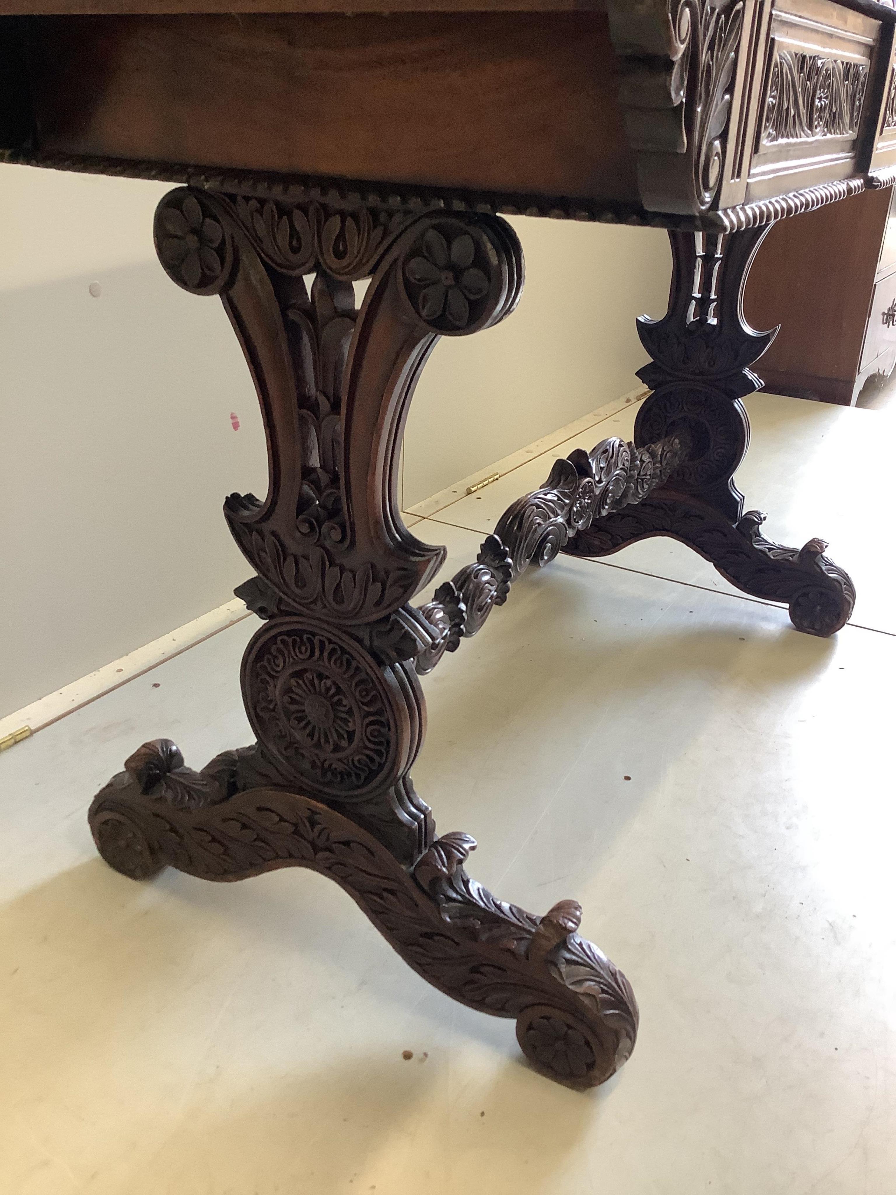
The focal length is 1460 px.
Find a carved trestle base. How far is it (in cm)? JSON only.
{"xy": [355, 618], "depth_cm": 127.8}
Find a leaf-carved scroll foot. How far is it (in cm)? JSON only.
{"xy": [391, 898], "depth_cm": 134.3}
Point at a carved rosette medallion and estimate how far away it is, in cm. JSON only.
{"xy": [321, 707], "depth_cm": 133.5}
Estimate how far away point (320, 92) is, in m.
1.093
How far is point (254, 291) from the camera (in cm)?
121.7
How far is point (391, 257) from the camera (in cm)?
114.3
